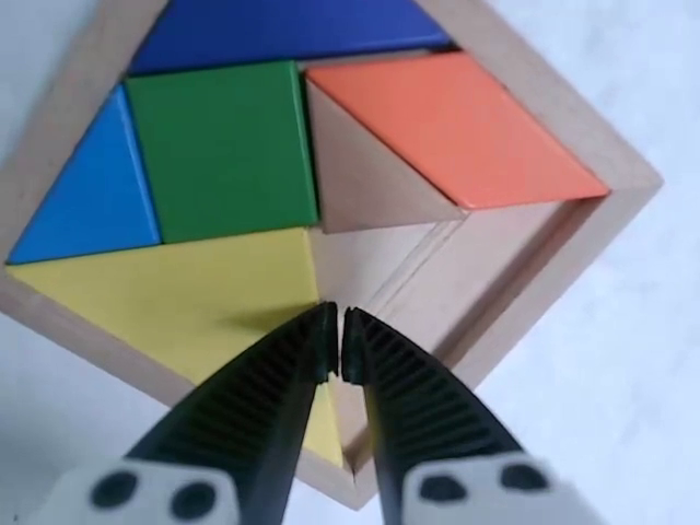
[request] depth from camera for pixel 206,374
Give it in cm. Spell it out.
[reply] Thirteen centimetres
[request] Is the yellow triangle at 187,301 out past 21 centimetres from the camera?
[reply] No
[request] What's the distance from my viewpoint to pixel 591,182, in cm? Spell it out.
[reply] Twelve centimetres
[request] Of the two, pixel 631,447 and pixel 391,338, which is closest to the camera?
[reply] Pixel 391,338
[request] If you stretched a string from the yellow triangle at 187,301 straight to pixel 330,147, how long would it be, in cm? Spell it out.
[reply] Five centimetres
